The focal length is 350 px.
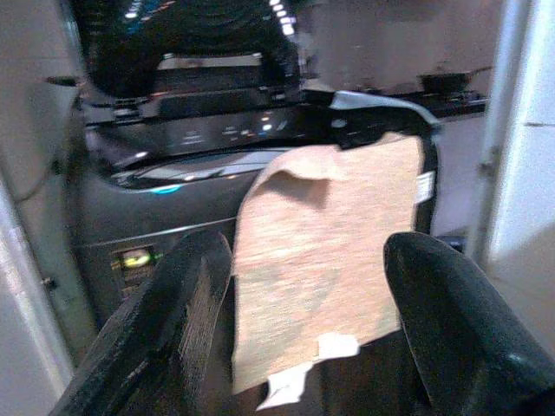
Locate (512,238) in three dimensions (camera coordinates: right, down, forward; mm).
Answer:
(358, 49, 541)

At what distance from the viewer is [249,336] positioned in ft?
1.38

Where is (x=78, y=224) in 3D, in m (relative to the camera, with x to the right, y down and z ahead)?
(-0.180, 0.015, 0.313)

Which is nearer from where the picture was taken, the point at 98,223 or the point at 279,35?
the point at 98,223

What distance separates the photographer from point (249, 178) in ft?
1.17

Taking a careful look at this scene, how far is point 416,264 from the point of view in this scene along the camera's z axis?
0.08 m

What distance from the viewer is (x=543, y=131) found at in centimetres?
48.3

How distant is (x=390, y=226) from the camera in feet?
1.64

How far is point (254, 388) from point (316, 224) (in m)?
0.23

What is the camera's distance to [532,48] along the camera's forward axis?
0.46 metres

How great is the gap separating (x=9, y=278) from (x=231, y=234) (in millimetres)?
236

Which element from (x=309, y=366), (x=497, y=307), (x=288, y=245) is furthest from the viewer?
(x=309, y=366)

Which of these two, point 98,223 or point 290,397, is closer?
point 98,223

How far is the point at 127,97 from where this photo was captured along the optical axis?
0.49 metres

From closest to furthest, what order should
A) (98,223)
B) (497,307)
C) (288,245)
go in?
(497,307), (98,223), (288,245)

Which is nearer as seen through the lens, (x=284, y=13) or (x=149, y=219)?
(x=149, y=219)

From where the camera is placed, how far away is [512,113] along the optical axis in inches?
19.68

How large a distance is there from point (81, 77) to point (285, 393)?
1.671ft

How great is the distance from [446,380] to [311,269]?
37.3 cm

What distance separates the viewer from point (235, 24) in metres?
0.53

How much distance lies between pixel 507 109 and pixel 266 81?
1.210 feet

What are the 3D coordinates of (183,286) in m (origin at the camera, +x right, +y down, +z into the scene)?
(-0.019, 0.015, 0.068)

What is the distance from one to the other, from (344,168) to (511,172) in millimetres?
280
